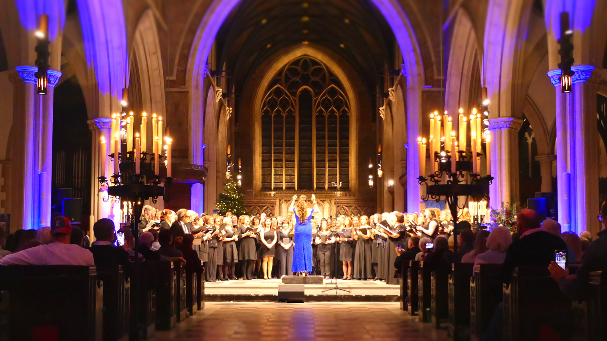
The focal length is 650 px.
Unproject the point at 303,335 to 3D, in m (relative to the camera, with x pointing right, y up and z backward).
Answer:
(0.00, -1.67, -6.53)

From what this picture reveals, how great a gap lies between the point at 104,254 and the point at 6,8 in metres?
7.14

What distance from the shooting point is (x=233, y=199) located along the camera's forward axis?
73.1 ft

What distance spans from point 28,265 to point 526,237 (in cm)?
380

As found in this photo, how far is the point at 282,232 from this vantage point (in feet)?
49.3

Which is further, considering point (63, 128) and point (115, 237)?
point (63, 128)

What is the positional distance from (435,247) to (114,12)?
10.6 meters

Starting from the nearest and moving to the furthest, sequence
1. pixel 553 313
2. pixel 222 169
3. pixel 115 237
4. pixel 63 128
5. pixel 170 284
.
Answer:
pixel 553 313, pixel 170 284, pixel 115 237, pixel 63 128, pixel 222 169

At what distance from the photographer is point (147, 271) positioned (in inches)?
268

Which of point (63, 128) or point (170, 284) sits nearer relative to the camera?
point (170, 284)

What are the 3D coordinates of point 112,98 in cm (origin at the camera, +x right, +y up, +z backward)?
(-453, 171, -1531)

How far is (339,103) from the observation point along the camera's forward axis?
31.5 m

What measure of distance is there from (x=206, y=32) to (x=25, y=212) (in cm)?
930

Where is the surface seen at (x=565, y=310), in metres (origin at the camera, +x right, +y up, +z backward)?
(1.88, -1.00, -4.65)

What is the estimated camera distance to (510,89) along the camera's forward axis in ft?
46.5

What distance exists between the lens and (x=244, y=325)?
24.1 feet

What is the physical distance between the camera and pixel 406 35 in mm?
18379

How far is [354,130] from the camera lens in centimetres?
3109

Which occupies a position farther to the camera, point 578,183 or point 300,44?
point 300,44

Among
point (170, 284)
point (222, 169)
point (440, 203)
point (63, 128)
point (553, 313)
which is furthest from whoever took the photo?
point (222, 169)

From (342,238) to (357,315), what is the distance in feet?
21.7

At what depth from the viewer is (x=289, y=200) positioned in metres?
30.6

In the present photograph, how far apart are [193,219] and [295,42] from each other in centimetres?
1854
